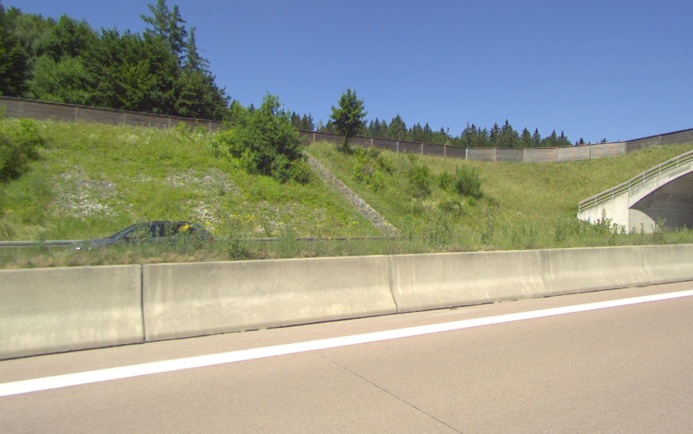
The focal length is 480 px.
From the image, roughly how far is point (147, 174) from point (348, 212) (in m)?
14.6

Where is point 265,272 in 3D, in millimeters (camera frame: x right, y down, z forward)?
(-1056, 694, 6207)

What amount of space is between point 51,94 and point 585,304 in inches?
2187

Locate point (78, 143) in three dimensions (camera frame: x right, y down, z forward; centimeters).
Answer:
(-2007, -527, 3530)

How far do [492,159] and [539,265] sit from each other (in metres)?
58.8

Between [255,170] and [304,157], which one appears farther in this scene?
[304,157]

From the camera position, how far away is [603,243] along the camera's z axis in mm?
10455

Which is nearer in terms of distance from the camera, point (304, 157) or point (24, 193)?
point (24, 193)

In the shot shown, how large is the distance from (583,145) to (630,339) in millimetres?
65995

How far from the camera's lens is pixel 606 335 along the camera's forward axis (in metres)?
6.08

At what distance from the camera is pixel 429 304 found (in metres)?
7.44

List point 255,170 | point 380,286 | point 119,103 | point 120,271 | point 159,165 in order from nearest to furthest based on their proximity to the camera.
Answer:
point 120,271 < point 380,286 < point 159,165 < point 255,170 < point 119,103

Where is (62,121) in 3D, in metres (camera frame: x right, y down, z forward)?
(-22.75, -7.34, 37.67)

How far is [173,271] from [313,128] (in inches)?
1975

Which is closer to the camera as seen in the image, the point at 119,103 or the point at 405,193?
the point at 405,193

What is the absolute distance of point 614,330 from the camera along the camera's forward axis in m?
6.33

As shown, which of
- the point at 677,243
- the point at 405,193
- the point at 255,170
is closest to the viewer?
the point at 677,243

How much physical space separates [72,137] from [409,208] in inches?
1054

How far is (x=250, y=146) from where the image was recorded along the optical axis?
40620mm

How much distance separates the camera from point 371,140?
193ft

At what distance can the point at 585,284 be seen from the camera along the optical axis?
9636mm

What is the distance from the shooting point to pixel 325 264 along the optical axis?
671 cm

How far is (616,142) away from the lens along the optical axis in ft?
207
